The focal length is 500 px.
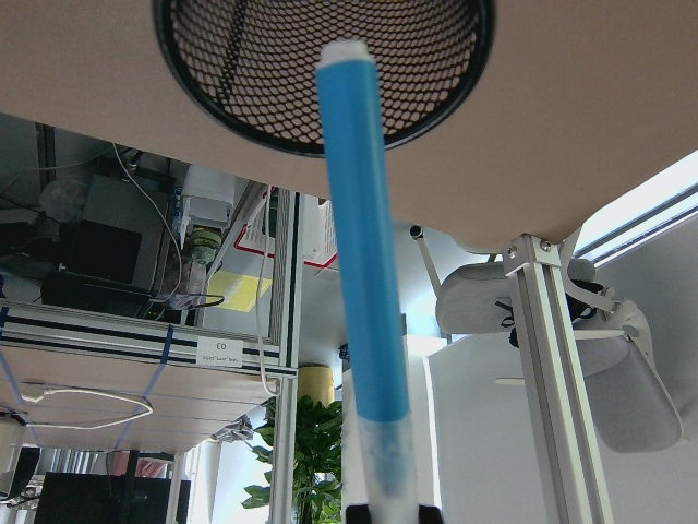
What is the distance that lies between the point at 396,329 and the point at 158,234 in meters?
1.393

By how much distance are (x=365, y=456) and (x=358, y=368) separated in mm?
25

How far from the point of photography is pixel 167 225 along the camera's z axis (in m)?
1.423

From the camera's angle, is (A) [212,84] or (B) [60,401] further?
(B) [60,401]

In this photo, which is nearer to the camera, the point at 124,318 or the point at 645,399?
the point at 124,318

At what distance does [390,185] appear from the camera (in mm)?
360

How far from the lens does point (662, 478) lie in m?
1.498

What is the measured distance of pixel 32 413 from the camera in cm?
123.2

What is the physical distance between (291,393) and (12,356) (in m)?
0.469

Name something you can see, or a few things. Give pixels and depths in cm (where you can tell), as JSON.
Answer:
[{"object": "black mesh cup", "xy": [262, 71]}, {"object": "blue highlighter", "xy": [364, 296], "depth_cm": 11.2}]

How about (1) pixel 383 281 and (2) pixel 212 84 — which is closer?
(1) pixel 383 281

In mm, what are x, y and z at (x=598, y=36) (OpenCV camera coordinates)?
(124, -112, 250)

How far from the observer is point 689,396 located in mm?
1482

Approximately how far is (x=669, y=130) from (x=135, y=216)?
133.3 cm

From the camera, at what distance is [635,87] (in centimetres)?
28.0

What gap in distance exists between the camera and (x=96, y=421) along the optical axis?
1.335 meters

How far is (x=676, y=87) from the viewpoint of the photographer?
27.9 cm

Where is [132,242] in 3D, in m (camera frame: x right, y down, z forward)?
(-0.579, -0.046, 1.344)
